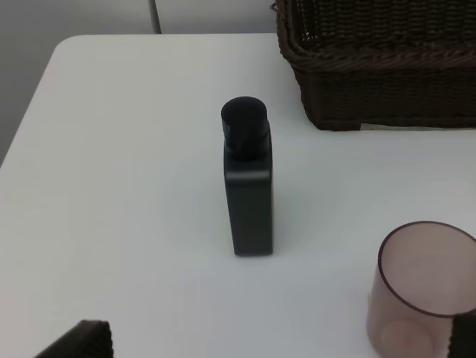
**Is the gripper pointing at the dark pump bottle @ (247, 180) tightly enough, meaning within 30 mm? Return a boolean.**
False

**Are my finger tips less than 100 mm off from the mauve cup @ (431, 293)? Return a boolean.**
False

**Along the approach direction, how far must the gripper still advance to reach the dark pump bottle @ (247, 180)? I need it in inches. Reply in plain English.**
The approach depth from the fingertips to the dark pump bottle @ (247, 180) is about 9.0 in.

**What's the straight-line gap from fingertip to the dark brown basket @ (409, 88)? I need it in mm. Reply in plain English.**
The dark brown basket @ (409, 88) lies roughly 397 mm from the fingertips.

